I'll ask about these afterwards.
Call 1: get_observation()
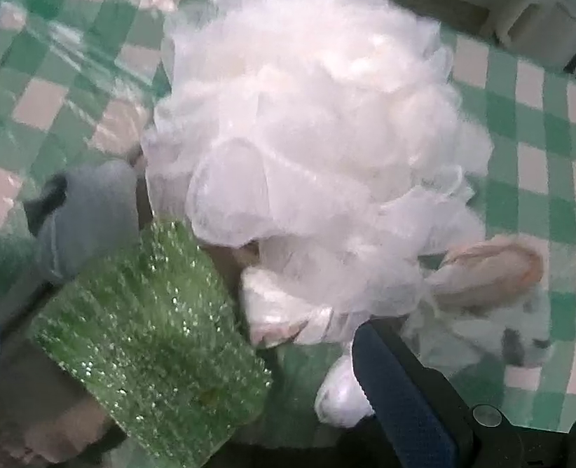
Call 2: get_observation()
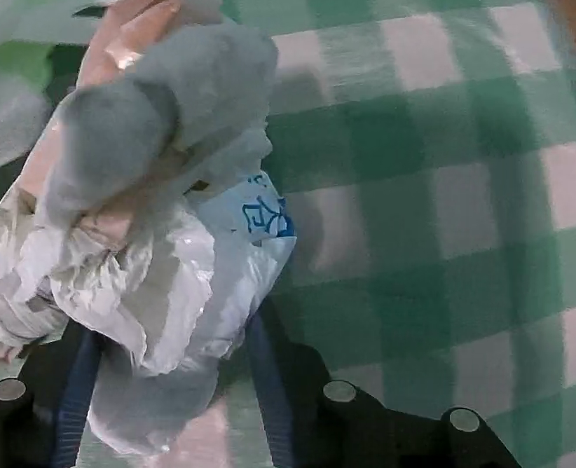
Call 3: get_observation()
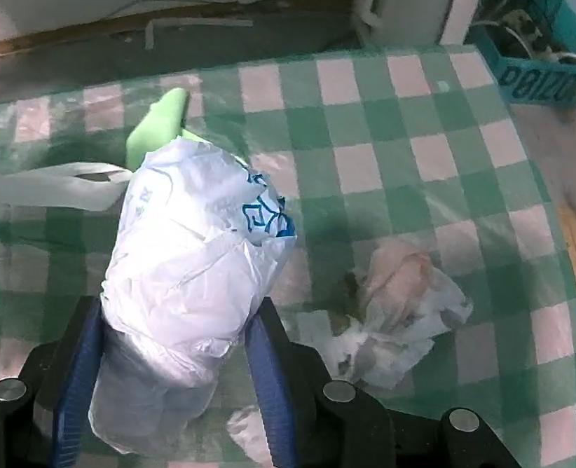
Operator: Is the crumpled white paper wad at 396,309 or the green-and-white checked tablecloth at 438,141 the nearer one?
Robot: the crumpled white paper wad
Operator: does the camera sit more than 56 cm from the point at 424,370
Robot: no
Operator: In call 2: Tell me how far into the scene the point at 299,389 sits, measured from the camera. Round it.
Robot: 8 cm
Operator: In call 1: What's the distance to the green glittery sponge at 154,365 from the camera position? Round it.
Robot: 16 cm
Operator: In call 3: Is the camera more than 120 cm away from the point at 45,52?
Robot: no
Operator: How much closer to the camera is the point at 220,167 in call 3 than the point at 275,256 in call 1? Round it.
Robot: 7 cm
